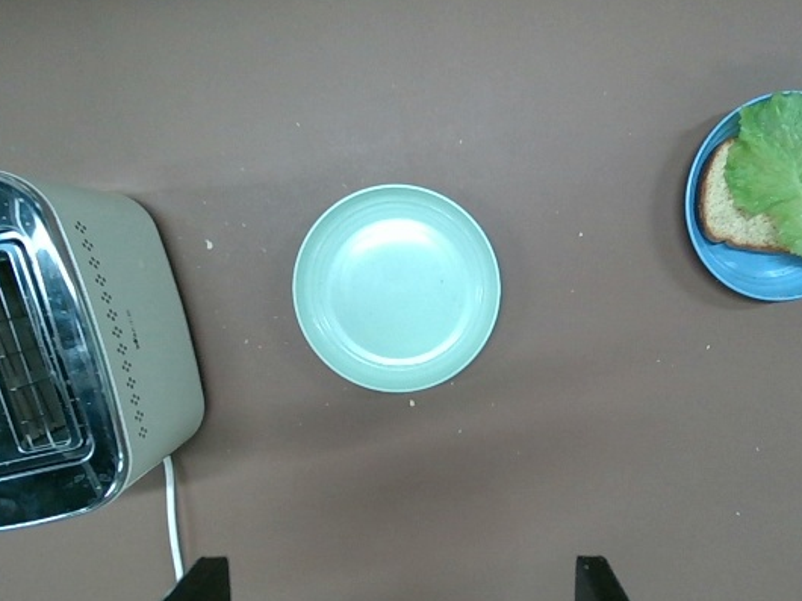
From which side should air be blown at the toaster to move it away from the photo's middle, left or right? Right
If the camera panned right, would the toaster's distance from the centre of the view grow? Yes
